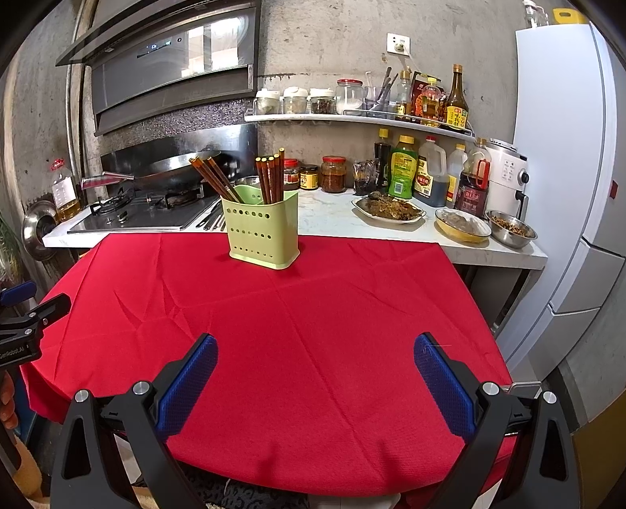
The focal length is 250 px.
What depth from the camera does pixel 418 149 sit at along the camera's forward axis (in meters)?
0.81

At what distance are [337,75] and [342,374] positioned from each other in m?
0.92

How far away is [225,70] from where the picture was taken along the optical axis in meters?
0.69

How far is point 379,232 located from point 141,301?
0.57m

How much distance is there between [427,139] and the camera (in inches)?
30.87

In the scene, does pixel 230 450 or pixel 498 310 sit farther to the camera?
pixel 498 310

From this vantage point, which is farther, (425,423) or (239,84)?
(239,84)

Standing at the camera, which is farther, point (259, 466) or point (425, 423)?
point (425, 423)

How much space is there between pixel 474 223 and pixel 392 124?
1.343ft

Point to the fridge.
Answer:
[567,193]

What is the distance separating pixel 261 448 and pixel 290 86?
100.3 centimetres

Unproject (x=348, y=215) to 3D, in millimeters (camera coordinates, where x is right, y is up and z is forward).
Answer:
(106, 116, 719)

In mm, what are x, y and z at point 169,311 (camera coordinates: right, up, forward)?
(-246, -94, 363)

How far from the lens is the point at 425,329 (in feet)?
1.12

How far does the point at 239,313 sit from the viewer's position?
371mm

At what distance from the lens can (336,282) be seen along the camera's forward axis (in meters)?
0.44

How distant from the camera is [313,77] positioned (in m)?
0.74

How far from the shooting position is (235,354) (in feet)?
1.00
